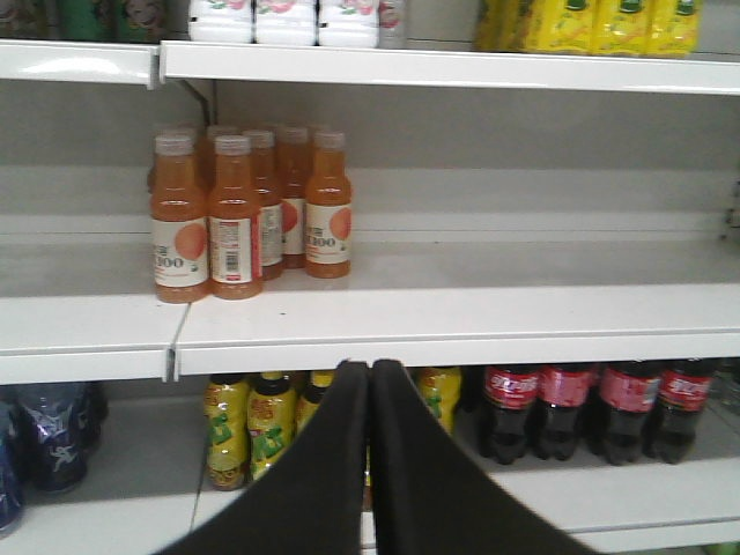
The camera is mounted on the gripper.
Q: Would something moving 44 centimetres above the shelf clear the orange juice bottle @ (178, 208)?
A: yes
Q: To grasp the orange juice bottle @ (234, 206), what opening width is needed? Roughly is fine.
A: The estimated width of the orange juice bottle @ (234, 206) is 6 centimetres.
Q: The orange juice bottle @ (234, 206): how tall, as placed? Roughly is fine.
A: As it sits, the orange juice bottle @ (234, 206) is 19 centimetres tall.
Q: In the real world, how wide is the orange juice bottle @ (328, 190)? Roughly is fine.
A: To grasp the orange juice bottle @ (328, 190), the gripper must open about 6 centimetres.
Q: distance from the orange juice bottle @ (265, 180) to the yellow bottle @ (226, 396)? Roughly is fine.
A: The real-world distance between the orange juice bottle @ (265, 180) and the yellow bottle @ (226, 396) is approximately 29 centimetres.
